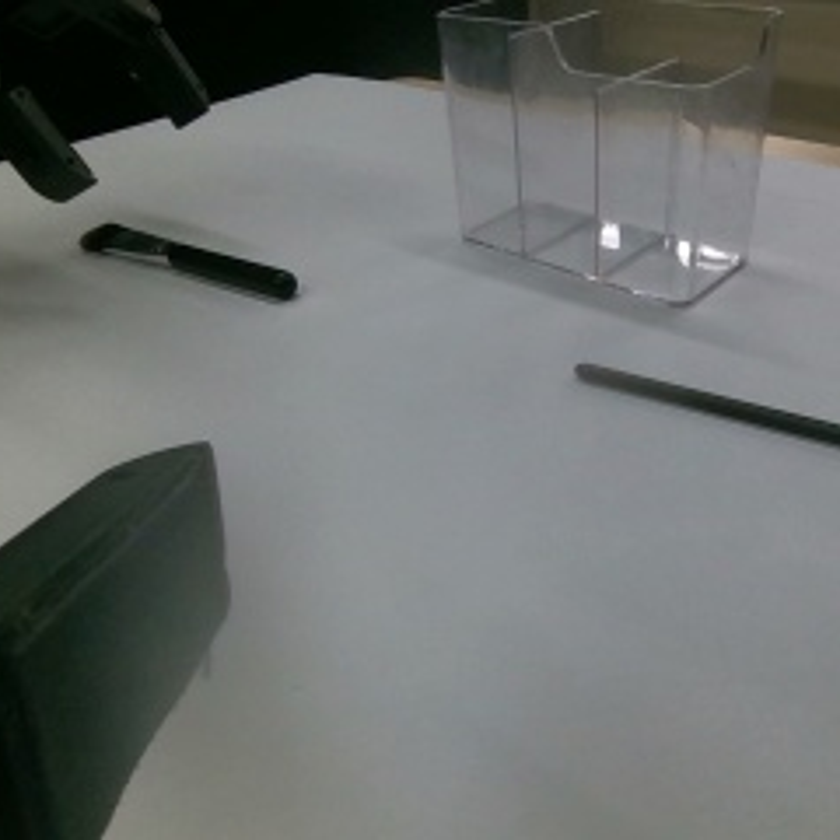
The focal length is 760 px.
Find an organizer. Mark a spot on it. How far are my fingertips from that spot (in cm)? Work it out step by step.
Where the fingertips would meet: pixel (580, 462), depth ≈ 11.2 cm
Organizer: pixel (607, 92), depth ≈ 27.5 cm
Ahead = object depth - fingertip depth = 27.5 - 11.2 = 16.3 cm
Right of the fingertips ≈ 2.3 cm
Down from the fingertips ≈ -12.4 cm
Straight-line distance = √(ahead² + right² + down²) = √(16.3² + 2.3² + (-12.4)²) = 20.6 cm
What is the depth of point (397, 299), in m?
0.326
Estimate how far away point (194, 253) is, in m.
0.351
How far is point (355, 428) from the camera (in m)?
0.253
